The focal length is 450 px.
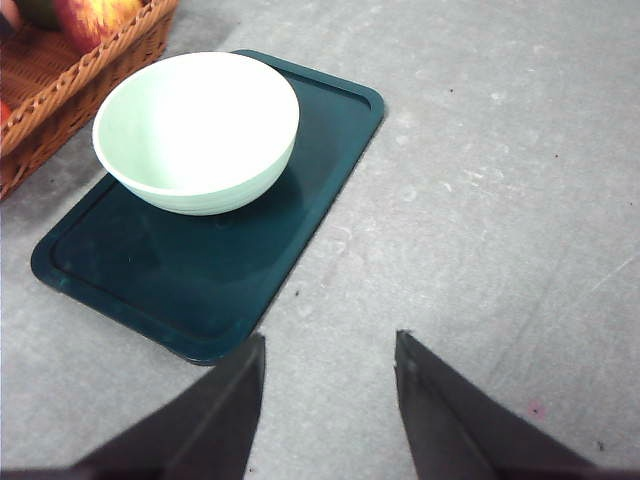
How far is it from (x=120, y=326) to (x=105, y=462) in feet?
0.791

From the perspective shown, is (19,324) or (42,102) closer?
(19,324)

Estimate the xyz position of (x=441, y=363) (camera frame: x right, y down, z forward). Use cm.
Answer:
(2.6, 2.9, 10.5)

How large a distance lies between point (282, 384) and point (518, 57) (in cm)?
37.1

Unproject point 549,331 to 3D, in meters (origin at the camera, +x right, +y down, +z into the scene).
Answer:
(0.140, 0.059, 0.288)

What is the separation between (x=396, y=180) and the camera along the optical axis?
353 millimetres

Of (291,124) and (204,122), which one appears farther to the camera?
(204,122)

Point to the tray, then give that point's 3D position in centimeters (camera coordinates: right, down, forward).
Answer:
[151,281], at (-11.7, 2.8, 30.1)

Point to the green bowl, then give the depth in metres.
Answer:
[197,131], 0.350 metres

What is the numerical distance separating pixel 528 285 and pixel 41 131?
368mm

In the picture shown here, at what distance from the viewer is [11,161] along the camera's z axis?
0.326 metres

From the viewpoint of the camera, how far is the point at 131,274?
0.303m

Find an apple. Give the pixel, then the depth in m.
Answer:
(95,15), 0.360 m

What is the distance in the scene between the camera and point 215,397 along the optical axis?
8.8 cm

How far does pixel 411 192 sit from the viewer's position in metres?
0.346

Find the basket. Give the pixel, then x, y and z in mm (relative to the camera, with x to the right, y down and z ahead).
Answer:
(91, 75), at (-175, -121, 335)

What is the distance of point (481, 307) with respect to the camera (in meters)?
0.296

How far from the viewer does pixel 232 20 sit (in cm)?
46.4

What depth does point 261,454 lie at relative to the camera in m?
0.249

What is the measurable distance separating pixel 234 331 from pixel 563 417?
0.651 feet

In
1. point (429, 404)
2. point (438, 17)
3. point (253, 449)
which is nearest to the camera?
point (429, 404)
